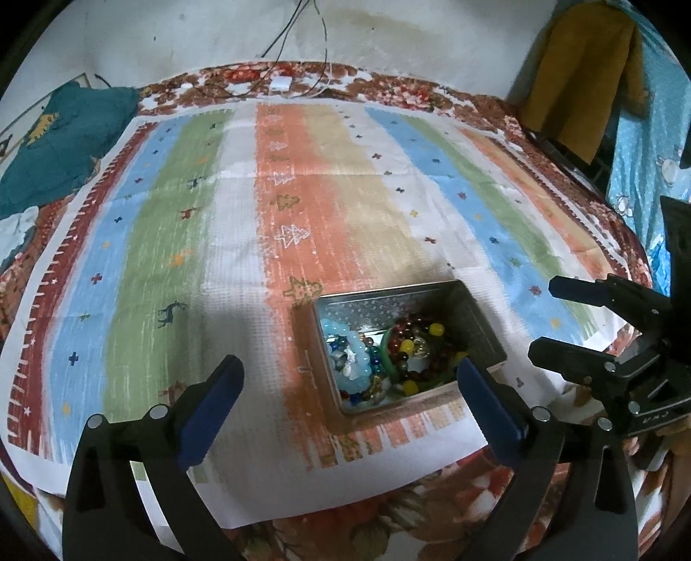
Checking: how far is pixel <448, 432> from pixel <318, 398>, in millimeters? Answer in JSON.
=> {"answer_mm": 122}
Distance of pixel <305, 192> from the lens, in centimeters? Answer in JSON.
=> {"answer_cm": 37.3}
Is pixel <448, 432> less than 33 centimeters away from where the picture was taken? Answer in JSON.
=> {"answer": true}
